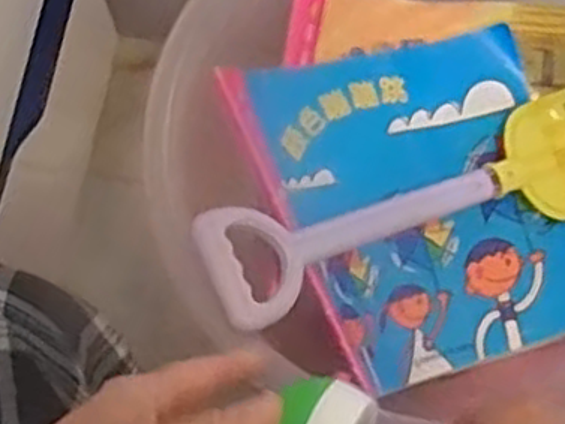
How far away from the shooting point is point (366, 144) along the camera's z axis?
66.3 cm

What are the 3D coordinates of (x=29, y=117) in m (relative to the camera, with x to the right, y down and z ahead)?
(-0.181, -0.067, 0.697)

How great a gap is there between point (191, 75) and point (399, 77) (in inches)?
6.39

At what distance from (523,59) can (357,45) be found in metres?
0.121

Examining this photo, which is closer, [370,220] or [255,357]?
[255,357]

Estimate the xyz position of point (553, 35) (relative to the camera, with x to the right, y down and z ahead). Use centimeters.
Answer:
(18.8, -12.2, 68.6)

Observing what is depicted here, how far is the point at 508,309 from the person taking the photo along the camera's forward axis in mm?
668

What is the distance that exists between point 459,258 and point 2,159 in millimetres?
326

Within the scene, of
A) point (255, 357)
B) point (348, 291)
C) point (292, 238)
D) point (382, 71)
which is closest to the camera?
point (255, 357)

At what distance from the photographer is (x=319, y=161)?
2.098ft

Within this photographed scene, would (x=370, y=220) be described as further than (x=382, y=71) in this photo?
No

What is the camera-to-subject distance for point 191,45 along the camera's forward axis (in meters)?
0.590

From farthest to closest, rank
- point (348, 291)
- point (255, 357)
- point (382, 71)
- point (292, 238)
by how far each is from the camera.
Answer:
point (382, 71), point (348, 291), point (292, 238), point (255, 357)

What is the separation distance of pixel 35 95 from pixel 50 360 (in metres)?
0.301

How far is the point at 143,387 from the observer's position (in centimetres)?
42.9

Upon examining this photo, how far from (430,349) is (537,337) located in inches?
3.03

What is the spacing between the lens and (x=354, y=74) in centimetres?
66.6

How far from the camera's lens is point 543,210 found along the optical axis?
67.3 cm

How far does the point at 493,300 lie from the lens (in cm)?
66.8

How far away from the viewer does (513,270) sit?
677mm

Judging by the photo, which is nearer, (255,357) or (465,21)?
(255,357)

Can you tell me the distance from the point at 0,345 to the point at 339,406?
0.160 meters

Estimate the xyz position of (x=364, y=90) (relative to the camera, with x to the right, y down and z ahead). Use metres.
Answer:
(0.056, -0.082, 0.669)
